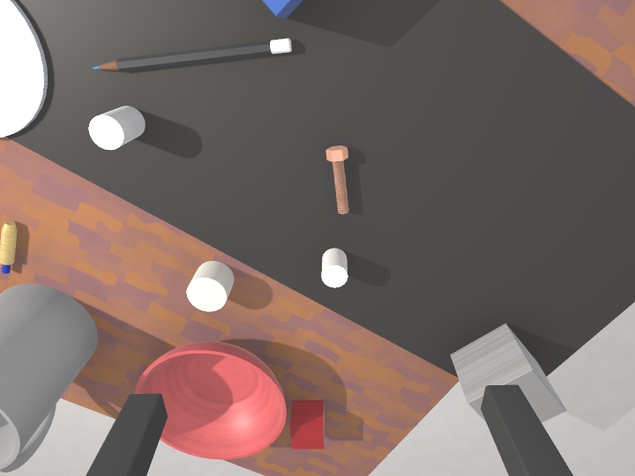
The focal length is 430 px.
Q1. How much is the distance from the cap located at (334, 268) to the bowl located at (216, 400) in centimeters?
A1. 19.2 cm.

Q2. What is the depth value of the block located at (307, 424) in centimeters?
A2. 37.2 cm.

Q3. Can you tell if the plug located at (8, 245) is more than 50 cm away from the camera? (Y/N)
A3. N.

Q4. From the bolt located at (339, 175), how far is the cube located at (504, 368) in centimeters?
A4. 18.8 cm.

